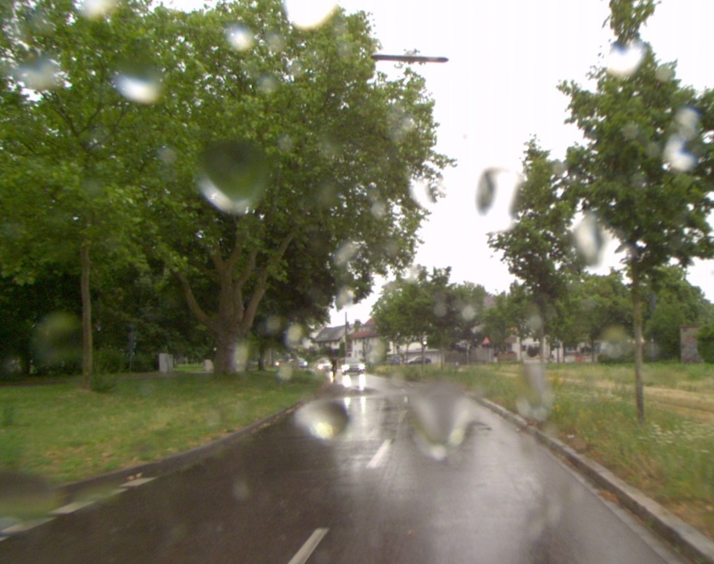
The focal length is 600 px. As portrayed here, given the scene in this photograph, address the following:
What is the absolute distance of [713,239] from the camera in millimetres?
7723

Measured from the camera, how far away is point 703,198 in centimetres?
845

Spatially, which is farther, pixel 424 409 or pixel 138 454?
pixel 424 409

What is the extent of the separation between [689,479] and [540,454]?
3.50m

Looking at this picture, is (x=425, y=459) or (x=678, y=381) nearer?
(x=425, y=459)

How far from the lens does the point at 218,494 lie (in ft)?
26.1

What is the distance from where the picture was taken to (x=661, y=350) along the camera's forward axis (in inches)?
1870

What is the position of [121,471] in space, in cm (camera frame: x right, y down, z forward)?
(-338, 284, 940)

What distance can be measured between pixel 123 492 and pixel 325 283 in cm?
2776

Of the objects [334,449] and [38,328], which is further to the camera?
[38,328]

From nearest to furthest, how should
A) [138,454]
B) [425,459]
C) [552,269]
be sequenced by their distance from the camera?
[425,459], [138,454], [552,269]

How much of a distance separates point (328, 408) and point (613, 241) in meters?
12.8

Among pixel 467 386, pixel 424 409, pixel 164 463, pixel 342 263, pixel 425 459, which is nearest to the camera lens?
pixel 425 459

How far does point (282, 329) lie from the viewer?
40.0m

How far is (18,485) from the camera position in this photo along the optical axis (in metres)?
8.34

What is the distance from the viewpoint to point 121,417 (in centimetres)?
1502

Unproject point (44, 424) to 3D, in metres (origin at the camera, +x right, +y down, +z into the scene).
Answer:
(-6.16, 2.99, 13.28)

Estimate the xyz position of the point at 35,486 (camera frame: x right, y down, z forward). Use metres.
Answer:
(-4.03, 2.67, 8.33)

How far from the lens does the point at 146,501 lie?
782 cm

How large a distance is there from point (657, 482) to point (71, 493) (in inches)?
282

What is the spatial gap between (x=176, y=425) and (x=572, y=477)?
9.55m

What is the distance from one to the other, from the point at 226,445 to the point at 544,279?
858cm

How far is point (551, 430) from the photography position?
1042 cm
